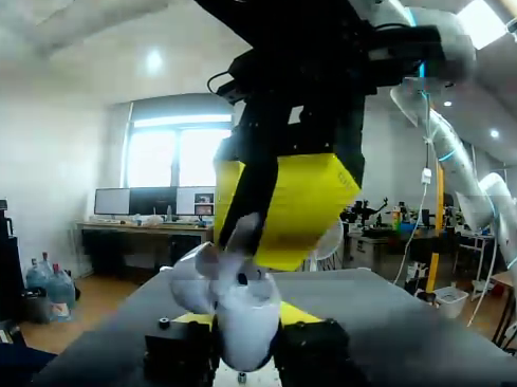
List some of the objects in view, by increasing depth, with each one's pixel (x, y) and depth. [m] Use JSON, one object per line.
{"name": "wooden desk", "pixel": [205, 234], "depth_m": 2.115}
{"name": "computer monitor", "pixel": [425, 214], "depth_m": 2.326}
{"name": "computer monitor", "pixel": [108, 201], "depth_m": 2.463}
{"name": "computer monitor", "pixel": [155, 200], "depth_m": 2.499}
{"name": "computer monitor", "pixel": [190, 201], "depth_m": 2.525}

